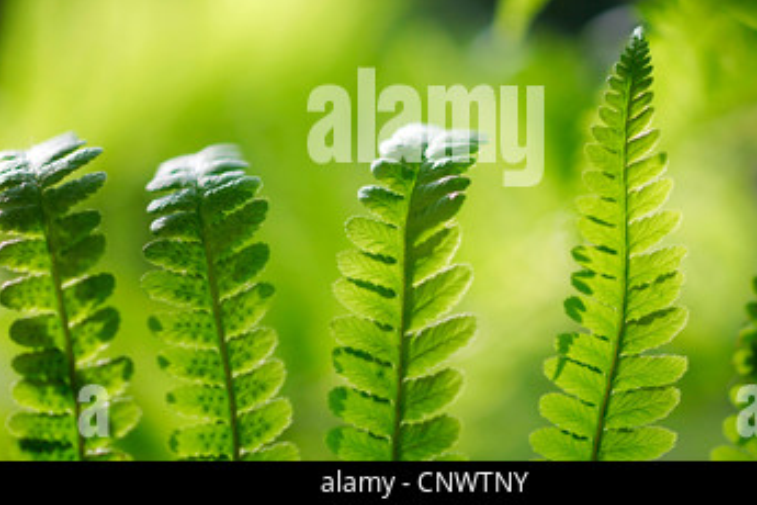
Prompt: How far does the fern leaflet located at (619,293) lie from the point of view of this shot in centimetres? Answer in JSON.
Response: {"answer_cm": 19.8}

